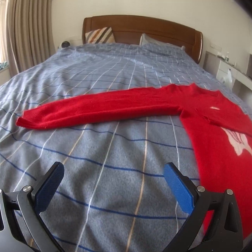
Along the viewing direction, how far away is the blue checked bedspread at x=107, y=155?
Options: 3.4cm | 7.1cm | 14.9cm | 31.2cm
14.9cm
What's the range from the camera to the surface at x=209, y=141?
Options: 9.1cm | 32.3cm | 60.7cm | 17.2cm
17.2cm
Tell me how far it is between the surface at x=161, y=121 and the blue checked bedspread at x=107, y=155.
Options: 12.0cm | 17.7cm
12.0cm
Checking: how far is the surface at x=24, y=153 from my camera right now?
Options: 12.9cm | 6.2cm
12.9cm
In terms of distance from the camera, does the surface at x=168, y=59 exceed the surface at x=195, y=116?
Options: Yes | No
Yes
For the log: distance between the surface at x=209, y=141 and the surface at x=168, y=59?
Options: 99.9cm | 56.5cm
99.9cm
How much distance separates the camera from the surface at x=161, y=121?
Options: 15.3cm | 21.5cm
21.5cm
What's the camera's distance to the surface at x=34, y=115?
Options: 18.7cm | 9.5cm | 4.8cm | 2.5cm
18.7cm
